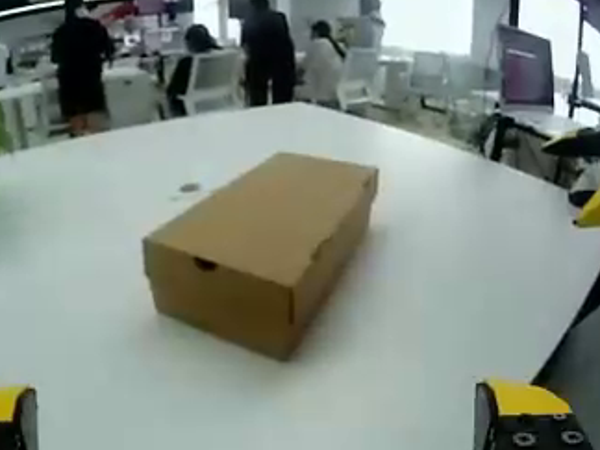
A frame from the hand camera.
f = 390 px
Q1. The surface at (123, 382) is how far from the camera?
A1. 30.0 centimeters

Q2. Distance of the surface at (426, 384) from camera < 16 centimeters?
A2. no

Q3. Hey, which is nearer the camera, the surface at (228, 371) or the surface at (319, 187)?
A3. the surface at (228, 371)

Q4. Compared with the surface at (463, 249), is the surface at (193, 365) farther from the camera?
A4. no

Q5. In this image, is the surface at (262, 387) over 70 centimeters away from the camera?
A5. no

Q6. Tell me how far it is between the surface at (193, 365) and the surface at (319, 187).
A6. 25.0 centimeters

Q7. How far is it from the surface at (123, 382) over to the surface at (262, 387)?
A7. 12.3 centimeters

